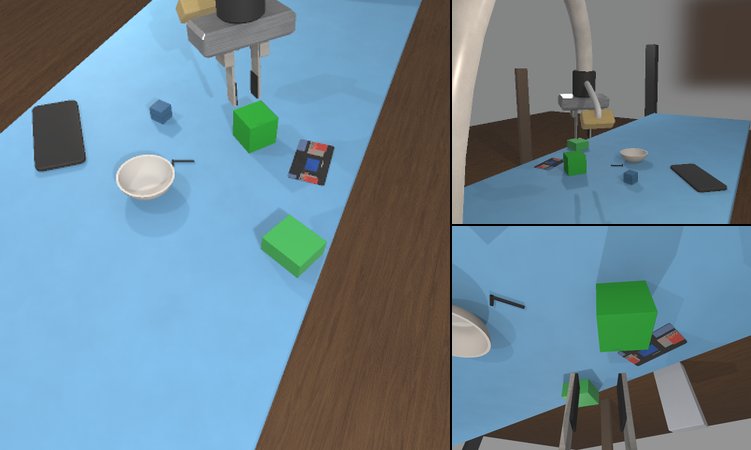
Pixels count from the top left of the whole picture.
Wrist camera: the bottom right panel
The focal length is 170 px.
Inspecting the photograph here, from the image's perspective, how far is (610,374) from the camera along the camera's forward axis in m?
0.30

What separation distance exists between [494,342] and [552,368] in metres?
0.09

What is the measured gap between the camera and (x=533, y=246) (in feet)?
0.46

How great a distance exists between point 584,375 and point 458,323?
0.19 m

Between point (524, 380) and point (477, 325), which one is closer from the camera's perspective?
point (477, 325)

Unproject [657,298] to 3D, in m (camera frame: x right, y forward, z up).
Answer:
(0.059, 0.181, 0.043)

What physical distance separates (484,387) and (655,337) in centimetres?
32.9

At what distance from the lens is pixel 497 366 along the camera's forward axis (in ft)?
0.89

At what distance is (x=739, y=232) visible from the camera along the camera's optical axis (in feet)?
0.44

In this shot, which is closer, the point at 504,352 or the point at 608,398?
the point at 504,352

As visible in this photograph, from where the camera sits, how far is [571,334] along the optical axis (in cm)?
22.0

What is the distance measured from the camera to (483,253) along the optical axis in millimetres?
142

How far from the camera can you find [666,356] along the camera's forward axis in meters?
0.26

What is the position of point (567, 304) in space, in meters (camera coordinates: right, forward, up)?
(-0.038, 0.184, 0.036)

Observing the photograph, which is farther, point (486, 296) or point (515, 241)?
point (486, 296)

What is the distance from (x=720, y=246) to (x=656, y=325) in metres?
0.10

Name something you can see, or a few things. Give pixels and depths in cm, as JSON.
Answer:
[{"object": "cube", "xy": [625, 315], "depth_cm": 13.4}, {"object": "bowl", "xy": [468, 334], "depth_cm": 20.8}, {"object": "hex key", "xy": [504, 301], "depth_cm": 17.4}, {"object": "block", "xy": [586, 393], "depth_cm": 29.3}, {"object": "card", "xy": [657, 345], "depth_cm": 24.1}]

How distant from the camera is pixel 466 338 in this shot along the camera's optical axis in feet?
0.69
